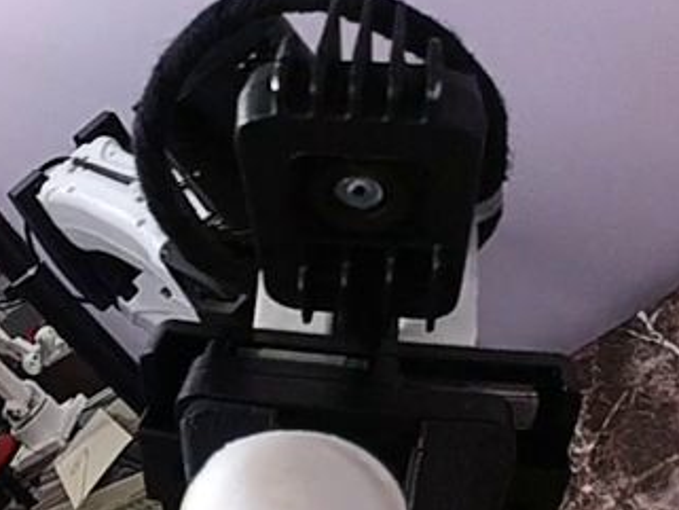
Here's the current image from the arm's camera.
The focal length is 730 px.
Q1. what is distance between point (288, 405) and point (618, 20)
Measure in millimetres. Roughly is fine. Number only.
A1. 539

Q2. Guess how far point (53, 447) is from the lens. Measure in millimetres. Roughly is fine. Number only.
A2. 1223

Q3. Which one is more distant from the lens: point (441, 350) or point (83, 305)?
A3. point (83, 305)

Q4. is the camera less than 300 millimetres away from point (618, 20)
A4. No

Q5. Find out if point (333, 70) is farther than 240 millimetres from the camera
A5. No

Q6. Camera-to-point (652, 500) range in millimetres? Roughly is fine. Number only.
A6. 478

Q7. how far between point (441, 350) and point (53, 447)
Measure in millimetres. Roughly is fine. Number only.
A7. 1235

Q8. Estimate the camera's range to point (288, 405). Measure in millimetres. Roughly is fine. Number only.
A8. 148

